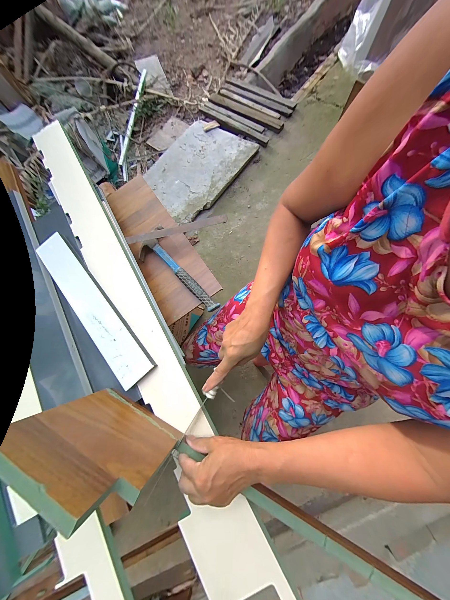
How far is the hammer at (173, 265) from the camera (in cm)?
48.1
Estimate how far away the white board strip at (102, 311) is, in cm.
39.6
